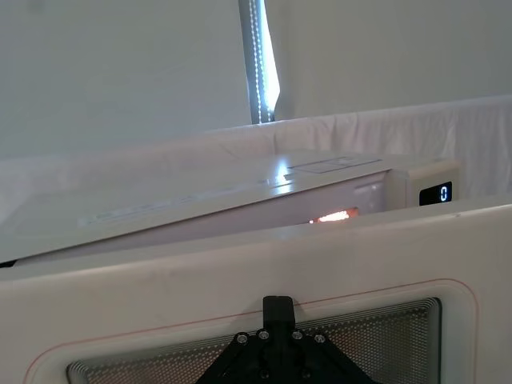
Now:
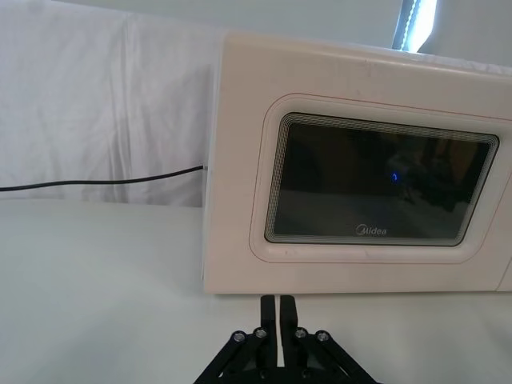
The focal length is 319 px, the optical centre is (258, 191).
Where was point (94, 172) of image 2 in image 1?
out of view
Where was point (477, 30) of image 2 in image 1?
[319, 78]
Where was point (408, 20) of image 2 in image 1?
[256, 83]
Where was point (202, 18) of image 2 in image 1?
[32, 135]
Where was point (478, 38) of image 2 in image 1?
[323, 84]
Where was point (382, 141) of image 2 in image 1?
hidden
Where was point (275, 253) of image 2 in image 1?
out of view
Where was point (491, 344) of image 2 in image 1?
out of view
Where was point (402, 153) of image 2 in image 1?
hidden
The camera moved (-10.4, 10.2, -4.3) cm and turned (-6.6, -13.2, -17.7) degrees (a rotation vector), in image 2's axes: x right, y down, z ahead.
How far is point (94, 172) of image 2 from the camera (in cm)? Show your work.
Same point in image 1: out of view, so can't triangulate
Estimated depth ~ 56.4 cm
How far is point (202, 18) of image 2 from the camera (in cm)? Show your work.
Same point in image 1: (32, 135)
Lens distortion: small
With the camera's turn undone = (32, 135) rotated by (6.6, 13.2, 17.7) degrees = (151, 55)
Parallax in x = 151 - 202 = -51 px
Pixels from centre = 151 - 258 = -107 px
Depth = (focal length * move right - pixels from centre * move ahead) / parallax = (319 * (-10.4) - (-107) * (-4.3)) / (-51) = (-3317.6 - 460.1) / (-51) = -3777.7 / (-51) = 74.1 cm
